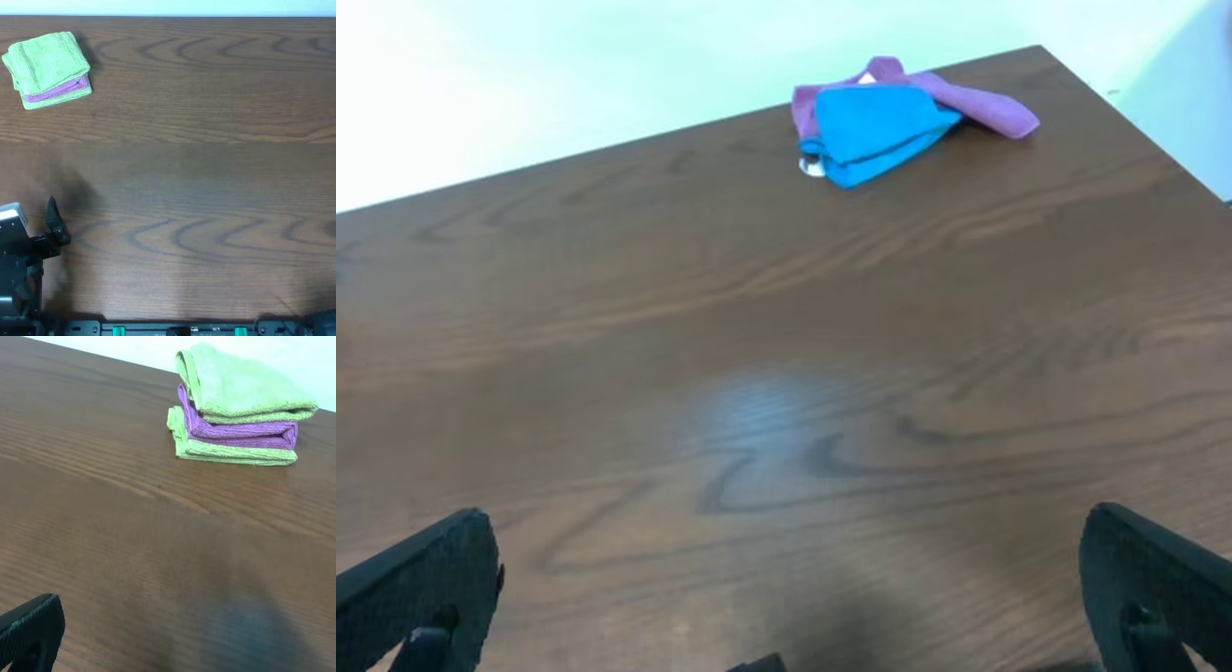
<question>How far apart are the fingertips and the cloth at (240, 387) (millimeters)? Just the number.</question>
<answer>327</answer>
